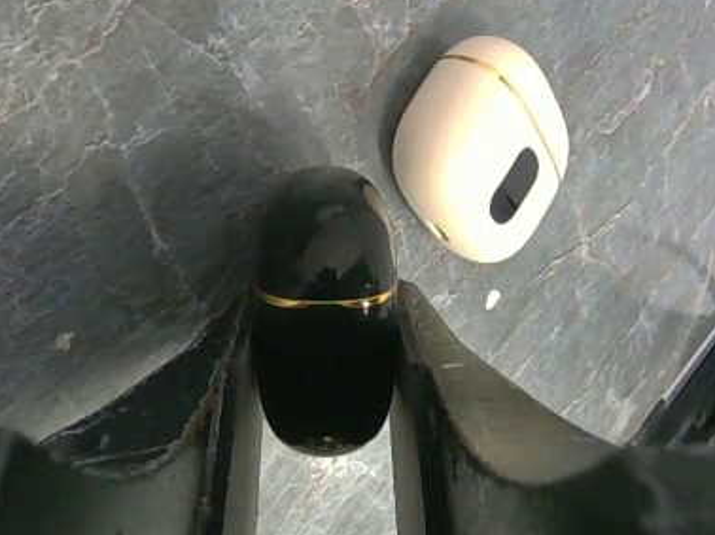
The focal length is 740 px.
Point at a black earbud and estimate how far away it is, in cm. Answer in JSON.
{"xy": [324, 327], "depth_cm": 11.1}
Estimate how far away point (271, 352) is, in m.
0.115
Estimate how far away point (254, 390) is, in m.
0.121
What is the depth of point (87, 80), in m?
0.116
